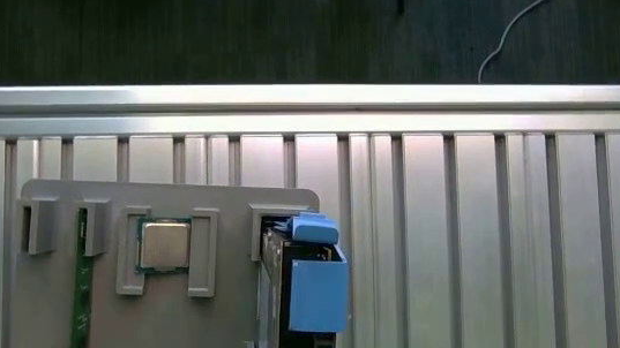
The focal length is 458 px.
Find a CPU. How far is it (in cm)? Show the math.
Pixel: (165, 246)
Edge pixels: (164, 221), (164, 271)
Apparent size = 271 - 221 = 50 px
True size ≈ 3.3 cm
Depth = focal length × true size / apparent size = 458 × 3.3 / 50 = 30.2 cm
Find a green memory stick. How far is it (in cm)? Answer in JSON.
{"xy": [82, 290], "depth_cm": 29.2}
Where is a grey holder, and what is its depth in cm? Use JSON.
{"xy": [135, 347], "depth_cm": 30.7}
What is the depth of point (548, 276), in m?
0.334
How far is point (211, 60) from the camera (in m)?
1.151
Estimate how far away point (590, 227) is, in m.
0.337
